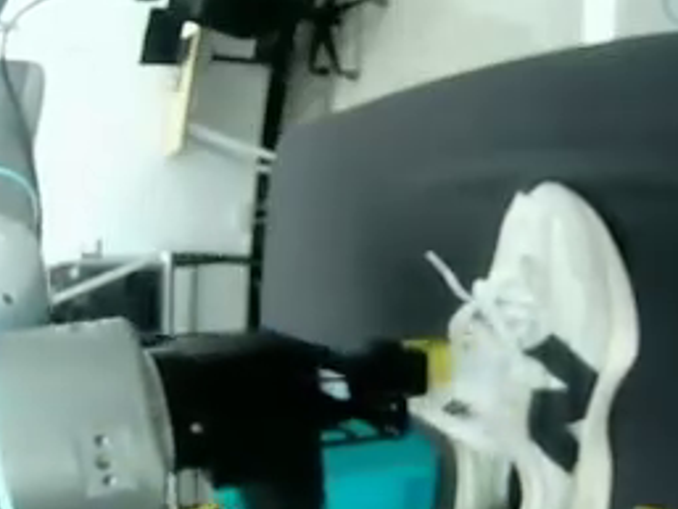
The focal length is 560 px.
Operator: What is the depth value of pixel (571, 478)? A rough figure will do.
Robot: about 14 inches
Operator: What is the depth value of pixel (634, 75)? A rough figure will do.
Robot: about 14 inches
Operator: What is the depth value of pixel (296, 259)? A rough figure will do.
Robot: about 38 inches
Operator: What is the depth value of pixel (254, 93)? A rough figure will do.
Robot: about 134 inches
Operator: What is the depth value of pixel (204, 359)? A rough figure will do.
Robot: about 10 inches
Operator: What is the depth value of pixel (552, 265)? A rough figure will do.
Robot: about 14 inches
